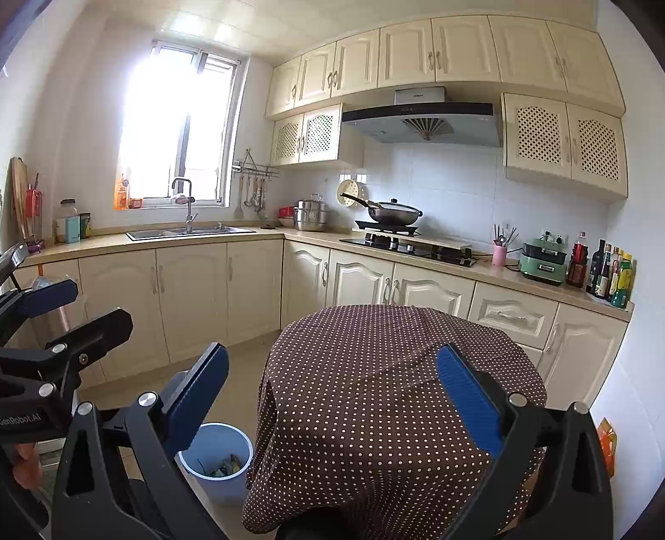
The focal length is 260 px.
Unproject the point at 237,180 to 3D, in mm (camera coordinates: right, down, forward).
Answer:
(-774, -738, 1949)

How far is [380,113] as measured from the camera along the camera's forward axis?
4.096 feet

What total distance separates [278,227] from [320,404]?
2061 millimetres

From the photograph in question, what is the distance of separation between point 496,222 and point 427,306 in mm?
752

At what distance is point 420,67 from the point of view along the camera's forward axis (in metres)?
1.087

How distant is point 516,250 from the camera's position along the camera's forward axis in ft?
4.244

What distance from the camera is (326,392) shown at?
1.185 ft

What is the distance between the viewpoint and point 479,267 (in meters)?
1.110

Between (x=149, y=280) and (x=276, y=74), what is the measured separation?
200.6 cm

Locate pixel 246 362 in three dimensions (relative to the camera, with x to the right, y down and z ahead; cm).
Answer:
(-55.0, 59.3, 153.6)

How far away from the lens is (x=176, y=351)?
124.4 centimetres

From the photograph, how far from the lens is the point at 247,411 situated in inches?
43.99

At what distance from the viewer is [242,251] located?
1493 mm

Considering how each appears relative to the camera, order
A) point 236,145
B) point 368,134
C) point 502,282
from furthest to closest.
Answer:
point 236,145 > point 368,134 > point 502,282

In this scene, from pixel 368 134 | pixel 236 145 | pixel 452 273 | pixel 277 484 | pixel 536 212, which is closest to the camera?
pixel 277 484

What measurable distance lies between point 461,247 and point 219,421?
1484mm

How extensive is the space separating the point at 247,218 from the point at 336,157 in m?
0.916

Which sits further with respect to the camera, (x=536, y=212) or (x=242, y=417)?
(x=536, y=212)

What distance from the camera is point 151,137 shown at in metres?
1.378

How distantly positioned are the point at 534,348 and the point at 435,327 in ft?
2.195

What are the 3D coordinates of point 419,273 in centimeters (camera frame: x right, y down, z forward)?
(40.4, 1.6, 117.3)

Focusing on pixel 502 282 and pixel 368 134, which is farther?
pixel 368 134
